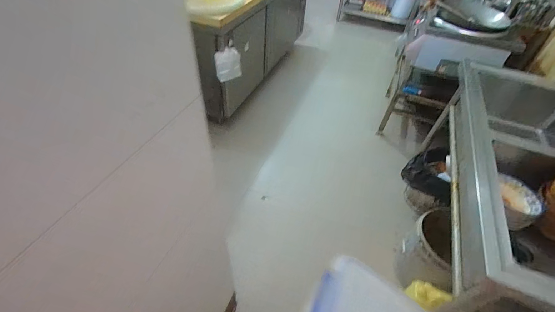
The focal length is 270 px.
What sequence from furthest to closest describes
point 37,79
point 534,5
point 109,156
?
point 534,5
point 109,156
point 37,79

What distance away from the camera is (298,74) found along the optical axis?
2290 mm

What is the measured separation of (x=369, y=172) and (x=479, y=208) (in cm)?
111.0

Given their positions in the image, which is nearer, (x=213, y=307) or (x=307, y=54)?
(x=213, y=307)

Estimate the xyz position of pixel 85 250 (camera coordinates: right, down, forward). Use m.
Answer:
(-0.232, 0.114, 0.323)

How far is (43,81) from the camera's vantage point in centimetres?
19.0

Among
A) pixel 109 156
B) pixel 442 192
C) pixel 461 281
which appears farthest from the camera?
pixel 442 192

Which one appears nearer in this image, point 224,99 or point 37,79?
point 37,79

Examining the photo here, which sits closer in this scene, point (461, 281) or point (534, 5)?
point (461, 281)

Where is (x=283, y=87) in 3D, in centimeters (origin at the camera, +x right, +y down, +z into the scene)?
(5.2, -57.1, 222.5)

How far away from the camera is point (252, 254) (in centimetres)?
147.3

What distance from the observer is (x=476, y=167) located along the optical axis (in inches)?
31.26

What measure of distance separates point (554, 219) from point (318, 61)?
192.1cm

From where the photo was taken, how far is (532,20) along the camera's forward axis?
5.307 feet

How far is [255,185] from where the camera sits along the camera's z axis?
1.602 meters

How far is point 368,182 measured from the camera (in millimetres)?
1730

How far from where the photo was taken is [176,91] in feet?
1.268

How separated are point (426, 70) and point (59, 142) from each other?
6.170 ft

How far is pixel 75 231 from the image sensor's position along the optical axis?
0.299 meters

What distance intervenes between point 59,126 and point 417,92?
6.222 feet

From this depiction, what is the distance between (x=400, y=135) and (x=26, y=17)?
2.142 meters

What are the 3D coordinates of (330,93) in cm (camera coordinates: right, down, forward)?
(45.8, -53.5, 228.8)

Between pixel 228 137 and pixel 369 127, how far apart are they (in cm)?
111.6
